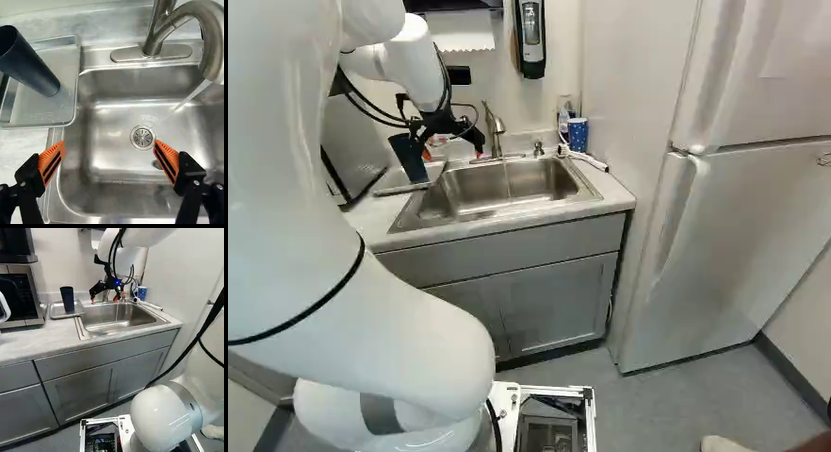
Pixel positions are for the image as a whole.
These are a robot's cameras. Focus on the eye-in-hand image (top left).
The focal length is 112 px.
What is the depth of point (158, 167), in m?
0.450
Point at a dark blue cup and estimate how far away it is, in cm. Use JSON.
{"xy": [25, 63], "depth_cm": 22.8}
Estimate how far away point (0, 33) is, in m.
0.222
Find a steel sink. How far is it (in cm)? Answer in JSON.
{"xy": [109, 175], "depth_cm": 44.9}
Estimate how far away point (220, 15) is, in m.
0.130
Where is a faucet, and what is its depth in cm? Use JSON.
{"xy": [222, 42], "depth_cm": 12.7}
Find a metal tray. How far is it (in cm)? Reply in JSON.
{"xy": [43, 119], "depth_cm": 33.0}
